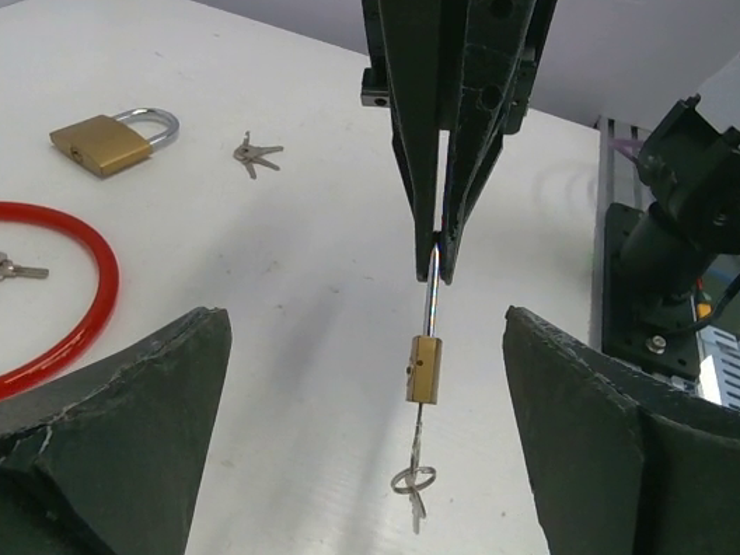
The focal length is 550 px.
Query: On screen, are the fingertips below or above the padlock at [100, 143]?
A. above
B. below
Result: B
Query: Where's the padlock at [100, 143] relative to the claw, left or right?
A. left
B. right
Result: A
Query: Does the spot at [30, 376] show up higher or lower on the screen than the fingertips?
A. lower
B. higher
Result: A
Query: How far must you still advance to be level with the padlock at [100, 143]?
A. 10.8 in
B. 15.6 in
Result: A
